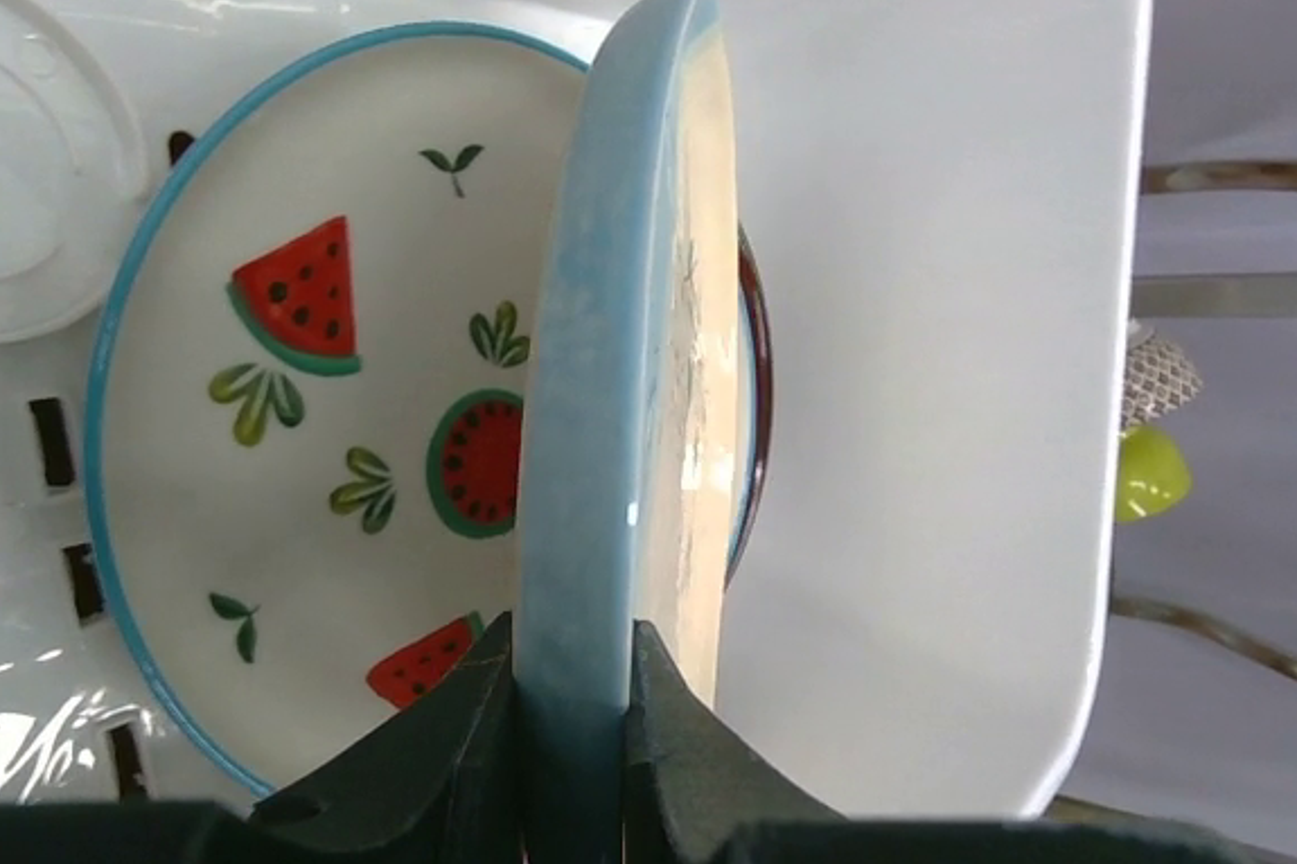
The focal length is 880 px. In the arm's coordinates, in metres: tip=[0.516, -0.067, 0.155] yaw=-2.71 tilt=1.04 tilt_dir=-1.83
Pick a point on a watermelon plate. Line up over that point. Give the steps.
Watermelon plate: at (296, 459)
Spot straight below the gripper: (306, 559)
Error right in the image ≈ -0.001 m
Error up in the image ≈ 0.024 m
Image right, in the arm's axes = (cos(yaw), sin(yaw)) = (cos(-2.71), sin(-2.71)) = (-0.908, -0.418)
Image up, in the arm's axes = (-sin(yaw), cos(yaw)) = (0.418, -0.908)
Move = error right × image right + error up × image up = -0.001 × (-0.908, -0.418) + 0.024 × (0.418, -0.908) = (0.011, -0.021) m
Goal = tip + move = (0.516, -0.067) + (0.011, -0.021) = (0.527, -0.088) m
Distance to move = √(0.011² + (-0.021)²) = 0.024 m
Lined up to begin with (within 0.02 m)? 0.024 ≥ 0.02, so no
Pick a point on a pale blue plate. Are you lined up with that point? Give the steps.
Pale blue plate: at (612, 436)
Spot straight below the gripper: (306, 559)
Error right in the image ≈ -0.029 m (measured in the arm's xy plane; from this camera angle, the point appears right of the landing spot)
Error up in the image ≈ 0.035 m
Image right, in the arm's axes = (cos(yaw), sin(yaw)) = (cos(-2.71), sin(-2.71)) = (-0.908, -0.418)
Image up, in the arm's axes = (-sin(yaw), cos(yaw)) = (0.418, -0.908)
Move = error right × image right + error up × image up = -0.029 × (-0.908, -0.418) + 0.035 × (0.418, -0.908) = (0.041, -0.020) m
Goal = tip + move = (0.516, -0.067) + (0.041, -0.020) = (0.557, -0.087) m
Distance to move = √(0.041² + (-0.020)²) = 0.046 m
Lined up (within 0.02 m)? 0.046 ≥ 0.02, so no
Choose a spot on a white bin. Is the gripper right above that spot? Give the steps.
White bin: at (950, 278)
Spot straight below the gripper: (306, 559)
Error right in the image ≈ 0.207 m
Error up in the image ≈ 0.080 m
Image right, in the arm's axes = (cos(yaw), sin(yaw)) = (cos(-2.71), sin(-2.71)) = (-0.908, -0.418)
Image up, in the arm's axes = (-sin(yaw), cos(yaw)) = (0.418, -0.908)
Move = error right × image right + error up × image up = 0.207 × (-0.908, -0.418) + 0.080 × (0.418, -0.908) = (-0.155, -0.159) m
Goal = tip + move = (0.516, -0.067) + (-0.155, -0.159) = (0.361, -0.226) m
Distance to move = √((-0.155)² + (-0.159)²) = 0.222 m
Lined up (within 0.02 m)? 0.222 ≥ 0.02, so no
